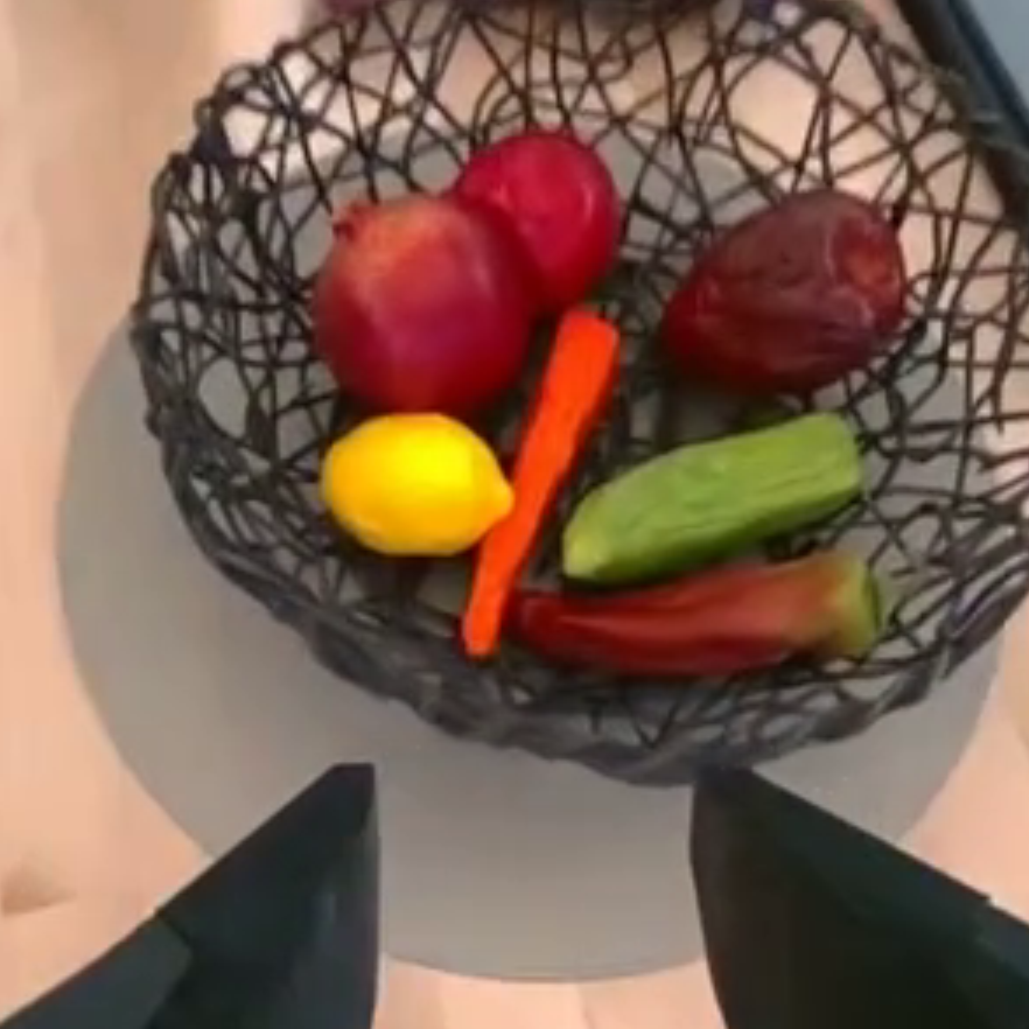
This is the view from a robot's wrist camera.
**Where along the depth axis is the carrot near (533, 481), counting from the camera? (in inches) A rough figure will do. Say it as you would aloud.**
Sixteen inches

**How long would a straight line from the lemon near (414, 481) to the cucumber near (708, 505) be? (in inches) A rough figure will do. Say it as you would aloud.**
Four inches

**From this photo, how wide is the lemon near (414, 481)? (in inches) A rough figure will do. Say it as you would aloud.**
Three inches

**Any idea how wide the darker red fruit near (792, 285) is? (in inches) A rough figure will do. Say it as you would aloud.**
Three inches

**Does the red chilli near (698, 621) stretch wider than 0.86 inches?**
Yes

